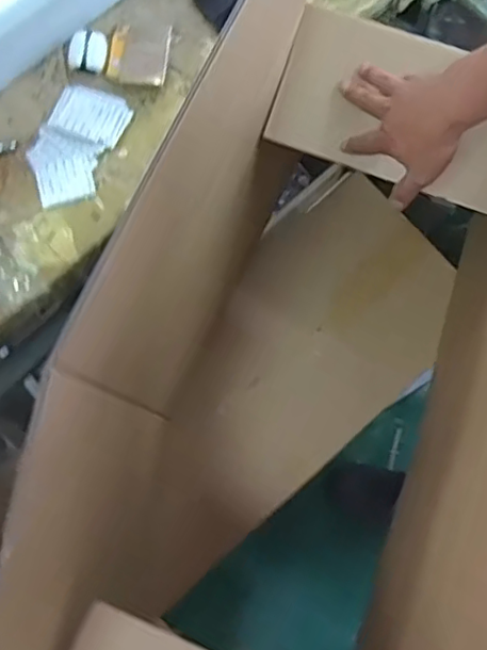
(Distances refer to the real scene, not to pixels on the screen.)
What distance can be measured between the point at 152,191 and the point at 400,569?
460 mm

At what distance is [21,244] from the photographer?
0.822 meters

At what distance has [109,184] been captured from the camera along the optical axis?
829 millimetres

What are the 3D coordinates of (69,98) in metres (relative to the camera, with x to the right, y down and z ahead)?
(-0.225, -0.295, 0.845)

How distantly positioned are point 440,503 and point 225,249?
0.350m

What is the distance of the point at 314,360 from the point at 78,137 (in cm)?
47.0

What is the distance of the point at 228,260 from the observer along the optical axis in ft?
2.387

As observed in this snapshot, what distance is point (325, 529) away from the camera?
149.7 cm

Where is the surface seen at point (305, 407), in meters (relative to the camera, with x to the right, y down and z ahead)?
(0.093, 0.123, 0.966)

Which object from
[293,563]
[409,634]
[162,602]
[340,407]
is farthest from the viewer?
[293,563]

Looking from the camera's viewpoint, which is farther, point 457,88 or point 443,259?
point 443,259

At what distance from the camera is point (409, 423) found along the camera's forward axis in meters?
1.536

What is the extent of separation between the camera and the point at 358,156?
70.6cm

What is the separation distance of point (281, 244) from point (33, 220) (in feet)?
1.256

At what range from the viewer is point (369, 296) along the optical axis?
3.396ft

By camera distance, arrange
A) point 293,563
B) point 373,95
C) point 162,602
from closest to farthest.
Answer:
point 373,95 → point 162,602 → point 293,563

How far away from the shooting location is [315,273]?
3.408ft

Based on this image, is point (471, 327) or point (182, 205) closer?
point (182, 205)

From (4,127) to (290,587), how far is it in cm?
110.3

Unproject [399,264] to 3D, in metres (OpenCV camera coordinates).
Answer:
(0.248, -0.096, 1.017)

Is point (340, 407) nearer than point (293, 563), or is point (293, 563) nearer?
point (340, 407)

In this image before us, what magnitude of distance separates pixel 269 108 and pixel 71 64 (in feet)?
1.027

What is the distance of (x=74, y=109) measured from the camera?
0.841 metres
